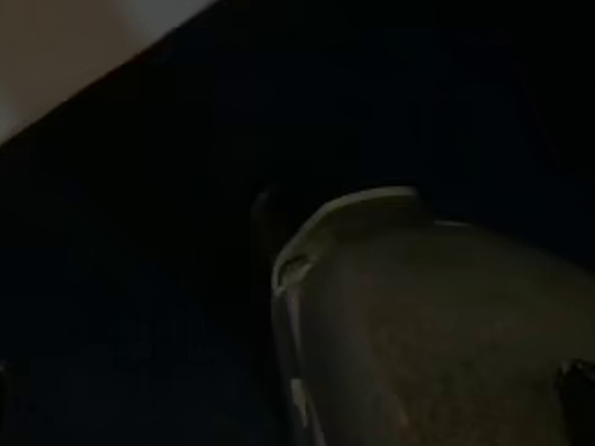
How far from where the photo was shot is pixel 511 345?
0.144 meters

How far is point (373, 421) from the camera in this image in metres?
0.135

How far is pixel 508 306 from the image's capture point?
15.6cm

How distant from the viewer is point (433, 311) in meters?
0.159

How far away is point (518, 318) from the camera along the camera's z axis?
0.497ft

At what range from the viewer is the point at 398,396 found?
137 mm

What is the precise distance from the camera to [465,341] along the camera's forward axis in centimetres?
14.8
